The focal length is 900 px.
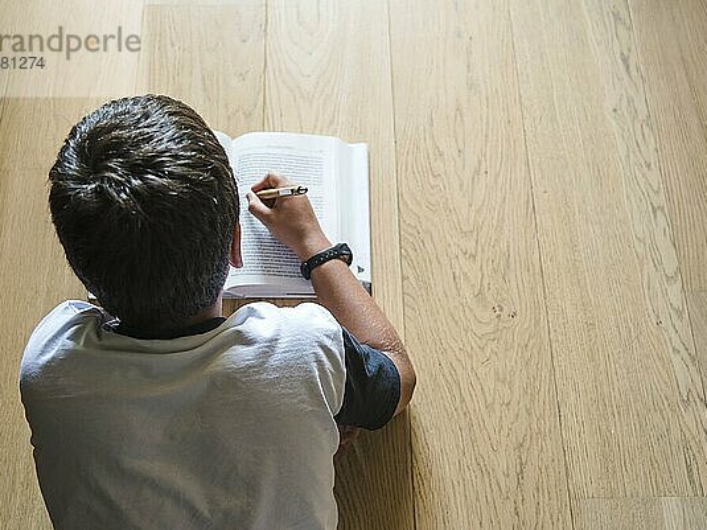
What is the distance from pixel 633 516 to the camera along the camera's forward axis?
3.49ft

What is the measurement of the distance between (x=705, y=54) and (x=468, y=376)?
2.11ft

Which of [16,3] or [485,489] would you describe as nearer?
[485,489]

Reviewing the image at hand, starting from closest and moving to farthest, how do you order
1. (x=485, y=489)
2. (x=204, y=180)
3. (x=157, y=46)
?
(x=204, y=180) < (x=485, y=489) < (x=157, y=46)

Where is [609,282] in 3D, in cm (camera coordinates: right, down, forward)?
(34, 2, 120)

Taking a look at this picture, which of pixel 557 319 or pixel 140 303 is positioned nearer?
pixel 140 303

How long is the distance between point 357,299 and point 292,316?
0.27 m

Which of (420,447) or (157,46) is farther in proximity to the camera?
(157,46)

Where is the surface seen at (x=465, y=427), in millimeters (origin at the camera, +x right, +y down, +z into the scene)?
(138, 200, 1105)

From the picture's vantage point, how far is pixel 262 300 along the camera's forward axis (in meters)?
1.16

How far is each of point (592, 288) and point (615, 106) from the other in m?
0.30

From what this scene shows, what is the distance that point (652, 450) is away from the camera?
1100 mm

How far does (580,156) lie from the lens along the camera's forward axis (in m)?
1.28

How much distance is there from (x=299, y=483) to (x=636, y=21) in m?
0.96

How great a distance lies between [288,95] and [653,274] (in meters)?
0.57

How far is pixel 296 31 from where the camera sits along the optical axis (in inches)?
53.6

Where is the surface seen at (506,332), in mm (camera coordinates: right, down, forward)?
(198, 87, 1161)

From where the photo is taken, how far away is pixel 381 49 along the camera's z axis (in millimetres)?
1353

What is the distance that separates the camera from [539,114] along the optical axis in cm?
131

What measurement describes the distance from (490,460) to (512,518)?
0.23 feet

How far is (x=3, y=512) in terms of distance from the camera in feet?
3.45

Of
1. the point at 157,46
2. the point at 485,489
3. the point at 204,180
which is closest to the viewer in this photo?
the point at 204,180

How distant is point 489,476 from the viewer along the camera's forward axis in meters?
1.08
